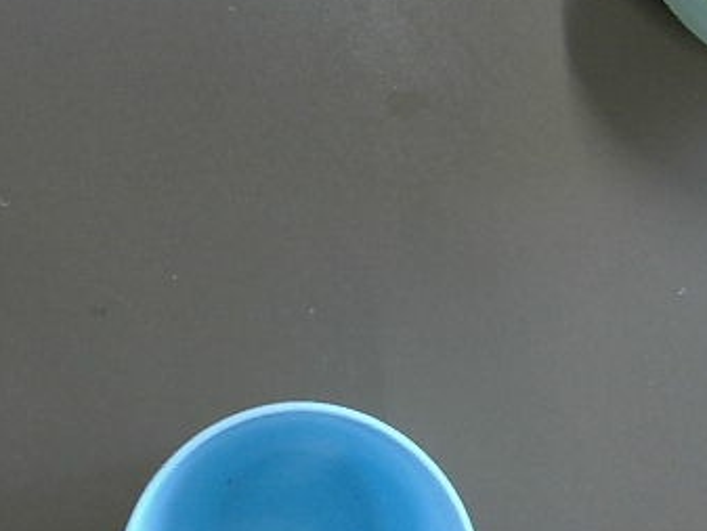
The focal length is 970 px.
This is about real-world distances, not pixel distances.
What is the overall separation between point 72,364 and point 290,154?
9.1cm

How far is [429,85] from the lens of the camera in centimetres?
30.4

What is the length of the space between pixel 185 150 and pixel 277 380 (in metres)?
0.076

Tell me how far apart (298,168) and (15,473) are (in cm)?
12.3

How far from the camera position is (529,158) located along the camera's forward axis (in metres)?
0.303

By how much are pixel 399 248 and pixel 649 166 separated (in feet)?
0.273

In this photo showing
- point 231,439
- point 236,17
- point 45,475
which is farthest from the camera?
point 236,17

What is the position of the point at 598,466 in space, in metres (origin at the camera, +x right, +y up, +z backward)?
(0.073, -0.060, -0.293)

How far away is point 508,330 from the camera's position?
29.6 cm

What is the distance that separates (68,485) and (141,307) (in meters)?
0.056

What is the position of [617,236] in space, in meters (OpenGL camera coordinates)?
(0.082, 0.009, -0.302)

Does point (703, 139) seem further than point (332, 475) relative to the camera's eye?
Yes

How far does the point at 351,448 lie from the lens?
25.8 centimetres

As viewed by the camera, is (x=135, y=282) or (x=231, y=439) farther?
(x=135, y=282)

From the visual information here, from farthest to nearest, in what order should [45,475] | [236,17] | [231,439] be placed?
[236,17] > [45,475] > [231,439]

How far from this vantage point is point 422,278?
29.6 cm

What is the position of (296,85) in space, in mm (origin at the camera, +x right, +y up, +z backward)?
(-18, 56, -301)

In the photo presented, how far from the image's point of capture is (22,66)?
296 mm

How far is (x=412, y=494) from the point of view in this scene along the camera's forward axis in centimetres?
23.6

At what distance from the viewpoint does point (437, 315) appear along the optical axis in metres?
0.295

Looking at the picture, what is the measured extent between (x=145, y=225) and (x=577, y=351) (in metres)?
0.137

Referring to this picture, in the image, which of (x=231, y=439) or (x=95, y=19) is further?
(x=95, y=19)

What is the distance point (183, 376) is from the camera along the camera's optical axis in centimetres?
28.7
